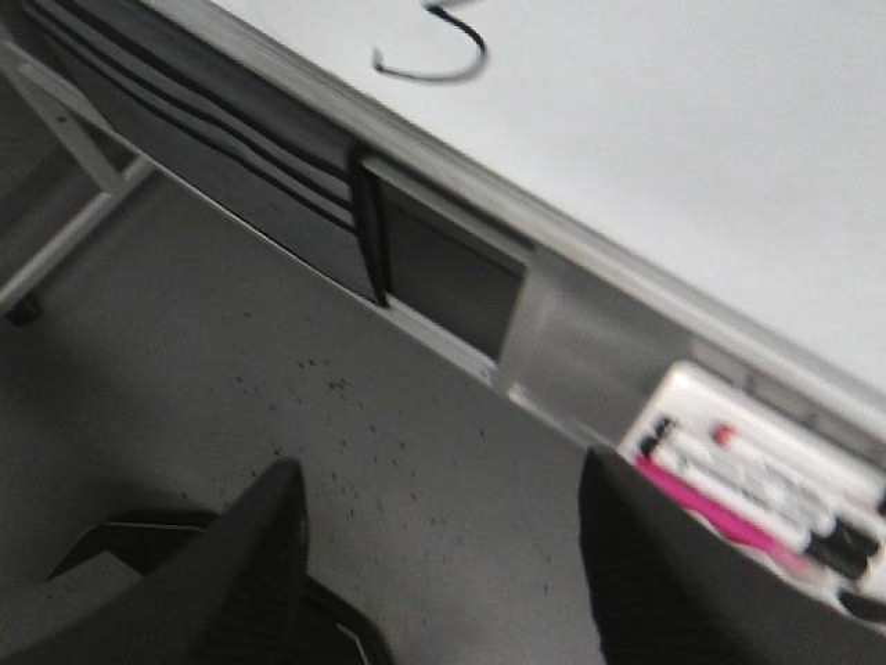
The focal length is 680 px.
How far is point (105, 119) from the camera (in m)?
0.744
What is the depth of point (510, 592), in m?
1.009
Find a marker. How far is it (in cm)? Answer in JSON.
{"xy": [835, 470], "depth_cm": 40.5}
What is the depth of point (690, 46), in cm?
24.1
